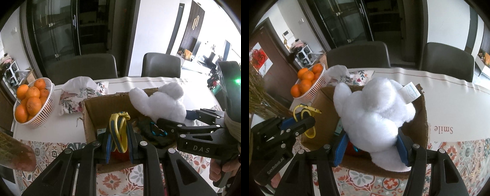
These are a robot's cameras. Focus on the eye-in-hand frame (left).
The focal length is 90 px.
- Find the depth of the floral tissue pack at pixel (80, 96).
- The range from the camera to the floral tissue pack at pixel (80, 96) is 12.0 inches.
- depth from camera for point (95, 126)
- Point (95, 126) has a depth from the camera of 11.3 inches.
- Given 30 inches, is point (86, 57) nearer the camera than that? Answer yes or no.
- Yes.
- Report the depth value at point (146, 50).
- From the lens, point (146, 50) is about 46.3 inches away.
- In this image, which is closer: point (65, 126) or the open cardboard box at pixel (96, 110)?
- Of point (65, 126) and the open cardboard box at pixel (96, 110), the camera is closer to the open cardboard box at pixel (96, 110).
